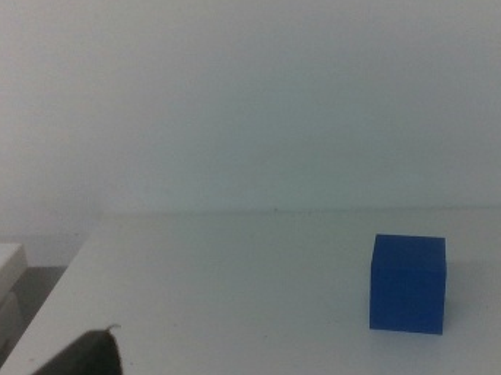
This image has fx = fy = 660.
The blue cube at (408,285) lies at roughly 17.7 inches from the camera.
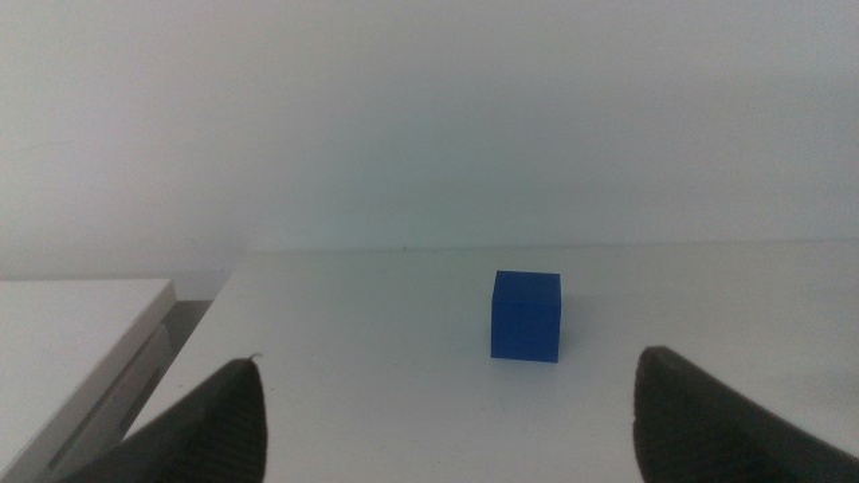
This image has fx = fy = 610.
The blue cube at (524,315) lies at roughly 17.7 inches from the camera.
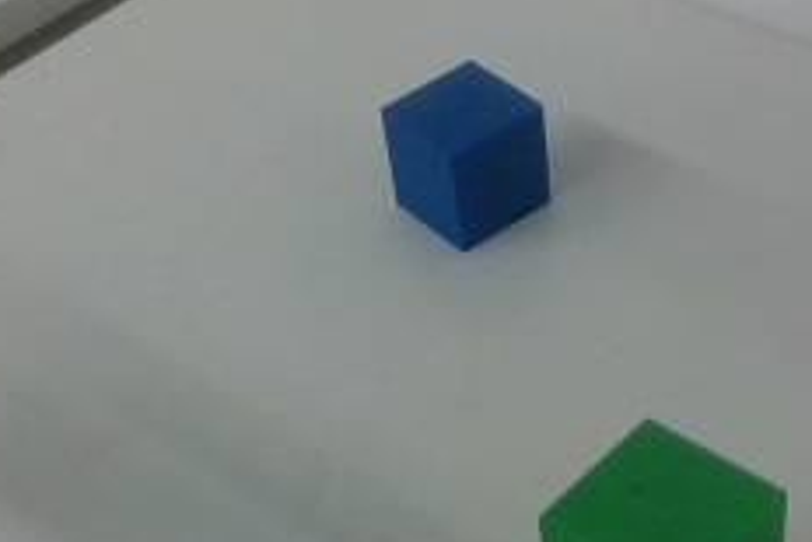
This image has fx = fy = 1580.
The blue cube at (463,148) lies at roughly 25.7 inches from the camera.
